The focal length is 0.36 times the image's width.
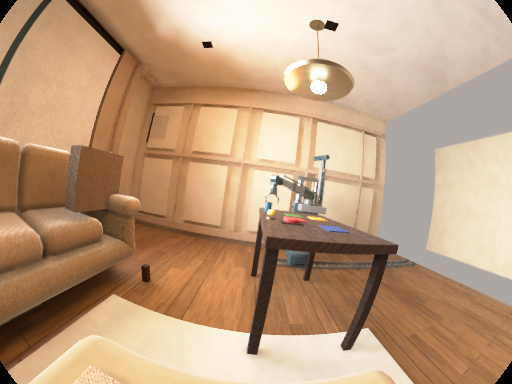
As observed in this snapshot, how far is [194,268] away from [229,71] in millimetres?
2945

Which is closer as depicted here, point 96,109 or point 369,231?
point 96,109

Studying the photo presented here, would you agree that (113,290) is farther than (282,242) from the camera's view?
Yes

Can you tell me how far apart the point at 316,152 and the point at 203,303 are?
2813mm

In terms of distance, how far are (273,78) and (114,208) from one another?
2.890 metres

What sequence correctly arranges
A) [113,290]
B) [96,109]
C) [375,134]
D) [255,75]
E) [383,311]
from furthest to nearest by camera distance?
[375,134] → [255,75] → [96,109] → [383,311] → [113,290]

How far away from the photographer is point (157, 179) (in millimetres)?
3053

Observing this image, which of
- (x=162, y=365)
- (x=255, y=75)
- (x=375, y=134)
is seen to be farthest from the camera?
(x=375, y=134)

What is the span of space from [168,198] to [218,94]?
7.064ft

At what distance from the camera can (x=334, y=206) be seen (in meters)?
3.061

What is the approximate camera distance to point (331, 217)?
3062mm

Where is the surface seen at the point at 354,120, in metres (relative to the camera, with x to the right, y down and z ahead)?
(1.952, -1.417, 3.117)

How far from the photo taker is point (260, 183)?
3.057 metres

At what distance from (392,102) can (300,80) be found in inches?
93.34

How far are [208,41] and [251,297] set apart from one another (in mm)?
3042

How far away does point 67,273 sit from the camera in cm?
57.0

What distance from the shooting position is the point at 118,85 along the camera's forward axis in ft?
6.113

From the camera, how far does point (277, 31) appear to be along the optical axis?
158.8 cm

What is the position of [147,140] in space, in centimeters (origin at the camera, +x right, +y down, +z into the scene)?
(-209.6, -99.5, 305.3)

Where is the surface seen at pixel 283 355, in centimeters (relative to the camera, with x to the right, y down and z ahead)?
(16.2, 96.5, 78.2)

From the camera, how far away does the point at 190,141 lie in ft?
10.221

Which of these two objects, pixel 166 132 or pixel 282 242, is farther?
pixel 166 132

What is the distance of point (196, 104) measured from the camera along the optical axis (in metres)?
3.061
